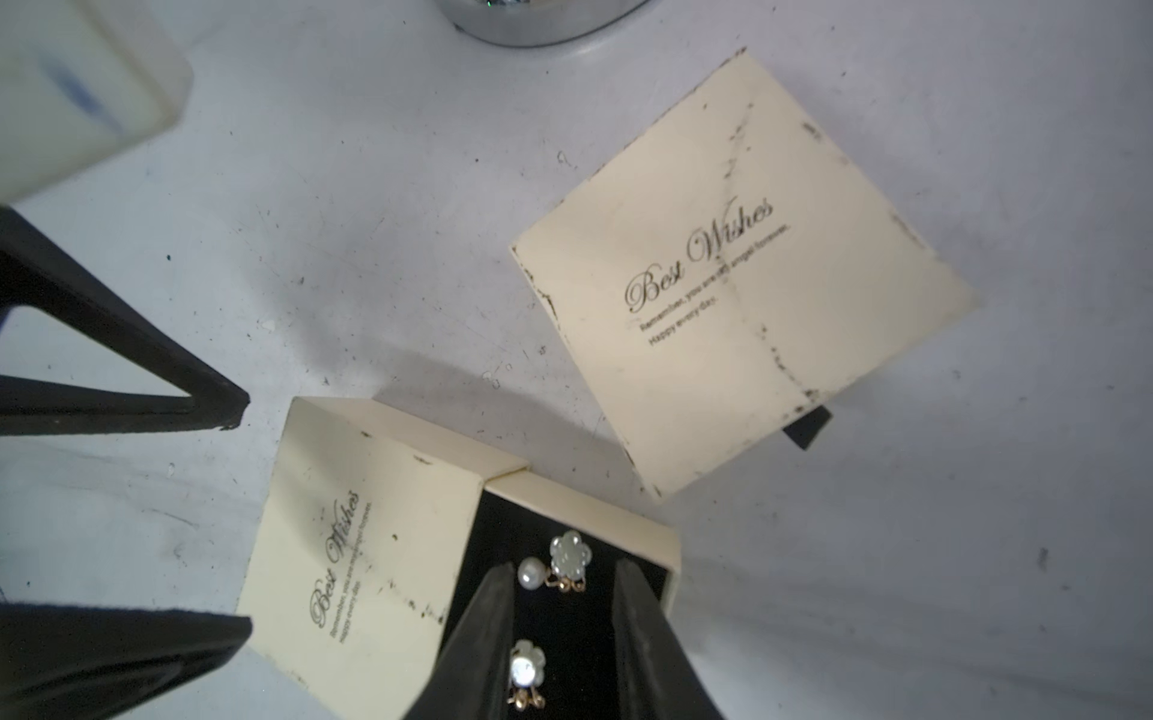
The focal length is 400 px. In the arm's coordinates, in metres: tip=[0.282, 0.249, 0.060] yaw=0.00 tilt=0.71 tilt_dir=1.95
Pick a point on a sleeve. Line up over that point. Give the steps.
Sleeve: at (356, 548)
Spot straight below the gripper: (576, 573)
Gap right in the image ~ -0.068 m
Gap up in the image ~ 0.001 m
Image right, in the arm's axes = (cos(yaw), sin(yaw)) = (cos(0.00), sin(0.00)) = (1.000, 0.000)
Image up, in the arm's axes = (-sin(yaw), cos(yaw)) = (0.000, 1.000)
Move = gap right * image right + gap up * image up = -0.068 * (1.000, 0.000) + 0.001 * (0.000, 1.000) = (-0.068, 0.001) m
New position = tip + move = (0.282, 0.249) + (-0.068, 0.001) = (0.214, 0.250) m
Length of the move = sqrt((-0.068)**2 + 0.001**2) = 0.068 m
Lined up before the move (within 0.02 m)? 0.068 >= 0.02, so no
